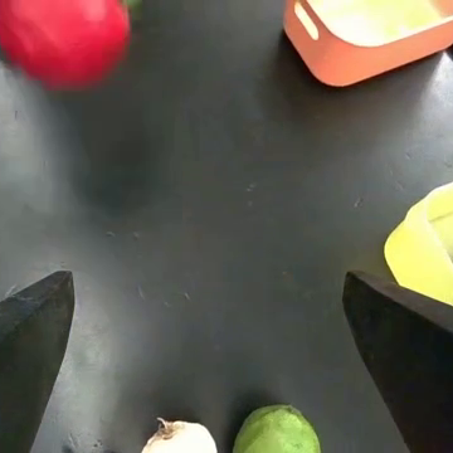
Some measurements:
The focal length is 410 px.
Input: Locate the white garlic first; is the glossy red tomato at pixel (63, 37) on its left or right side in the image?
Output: left
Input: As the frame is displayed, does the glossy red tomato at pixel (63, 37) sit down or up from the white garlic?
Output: up
